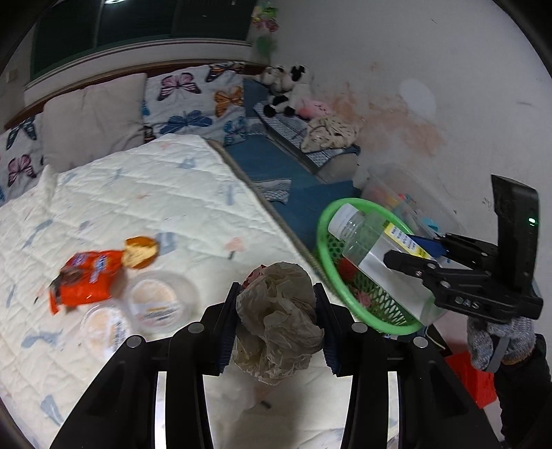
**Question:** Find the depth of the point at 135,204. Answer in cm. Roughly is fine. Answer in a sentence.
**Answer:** The camera sees the point at 135,204 at a depth of 28 cm.

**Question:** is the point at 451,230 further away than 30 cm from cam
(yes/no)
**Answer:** Yes

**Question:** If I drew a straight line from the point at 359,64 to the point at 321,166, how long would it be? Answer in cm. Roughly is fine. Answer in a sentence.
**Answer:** The estimated distance from the point at 321,166 to the point at 359,64 is 62 cm.

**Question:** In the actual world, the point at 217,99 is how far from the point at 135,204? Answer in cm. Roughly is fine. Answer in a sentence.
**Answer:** The direct distance between the point at 217,99 and the point at 135,204 works out to 89 cm.

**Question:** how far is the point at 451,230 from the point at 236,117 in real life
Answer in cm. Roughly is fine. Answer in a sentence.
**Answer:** Between the point at 236,117 and the point at 451,230, the distance is 121 cm.

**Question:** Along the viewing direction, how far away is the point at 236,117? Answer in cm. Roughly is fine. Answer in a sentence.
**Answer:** In camera coordinates, the point at 236,117 has a depth of 103 cm.

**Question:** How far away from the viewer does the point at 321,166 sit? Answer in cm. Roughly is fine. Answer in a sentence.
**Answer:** Looking through the camera, the point at 321,166 is about 93 cm away.

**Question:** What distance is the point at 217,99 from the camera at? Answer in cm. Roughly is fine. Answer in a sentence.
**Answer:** The estimated depth of the point at 217,99 from the camera is 89 cm.

